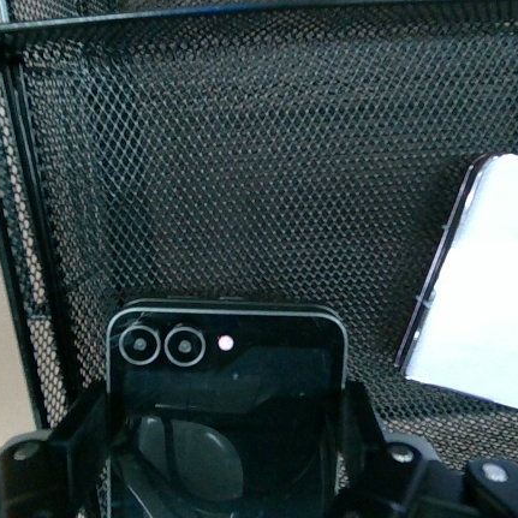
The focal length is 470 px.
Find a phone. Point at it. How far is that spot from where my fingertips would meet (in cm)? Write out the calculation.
Where the fingertips would meet: pixel (230, 400), depth ≈ 16.4 cm
Phone: pixel (225, 386), depth ≈ 14.2 cm
Forward = object depth − fingertip depth = 14.2 − 16.4 = -2.2 cm
Right of the fingertips ≈ 0.0 cm
Down from the fingertips ≈ -1.2 cm
Distance = √(forward² + right² + down²) = √((-2.2)² + 0.0² + (-1.2)²) = 2.5 cm
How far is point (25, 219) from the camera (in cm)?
15.3
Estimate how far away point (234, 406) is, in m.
0.142
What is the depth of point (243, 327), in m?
0.141
